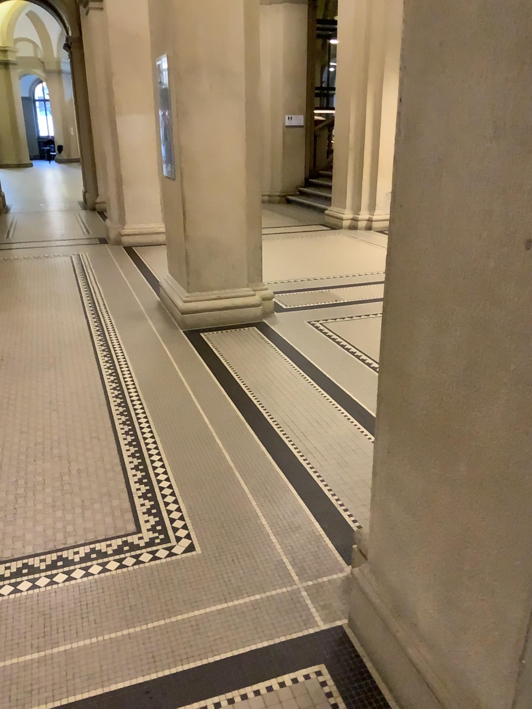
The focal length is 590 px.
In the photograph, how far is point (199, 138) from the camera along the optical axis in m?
4.54

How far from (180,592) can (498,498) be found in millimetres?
1318

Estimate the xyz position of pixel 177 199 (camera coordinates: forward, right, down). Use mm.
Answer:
(4711, -701, -1181)

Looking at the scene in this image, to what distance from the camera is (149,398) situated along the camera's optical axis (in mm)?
3598

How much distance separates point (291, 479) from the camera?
2.78m

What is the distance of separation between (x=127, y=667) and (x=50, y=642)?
0.29 m

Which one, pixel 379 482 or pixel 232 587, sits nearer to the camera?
pixel 379 482

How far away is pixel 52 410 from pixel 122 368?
2.22 feet

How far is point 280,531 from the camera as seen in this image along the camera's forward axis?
2.41 meters

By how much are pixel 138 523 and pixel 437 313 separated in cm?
167

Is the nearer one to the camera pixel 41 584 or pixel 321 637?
pixel 321 637

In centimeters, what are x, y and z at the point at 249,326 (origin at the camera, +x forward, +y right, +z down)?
(480, -13, -16)

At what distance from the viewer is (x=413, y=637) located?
1.60 m

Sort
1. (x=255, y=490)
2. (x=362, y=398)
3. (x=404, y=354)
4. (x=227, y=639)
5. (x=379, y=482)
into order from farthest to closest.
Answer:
(x=362, y=398) → (x=255, y=490) → (x=227, y=639) → (x=379, y=482) → (x=404, y=354)

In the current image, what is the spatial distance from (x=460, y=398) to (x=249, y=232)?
388 cm

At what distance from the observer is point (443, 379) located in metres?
1.34

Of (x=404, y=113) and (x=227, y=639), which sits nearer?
(x=404, y=113)

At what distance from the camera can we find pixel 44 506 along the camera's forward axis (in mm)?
2566

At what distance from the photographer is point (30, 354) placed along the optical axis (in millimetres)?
4258

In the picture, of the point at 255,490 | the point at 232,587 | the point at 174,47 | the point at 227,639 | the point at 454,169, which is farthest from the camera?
the point at 174,47

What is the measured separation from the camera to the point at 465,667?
1.39 m

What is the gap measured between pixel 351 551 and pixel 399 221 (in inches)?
50.8

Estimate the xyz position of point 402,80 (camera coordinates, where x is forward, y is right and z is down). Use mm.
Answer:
(1336, 311, -606)
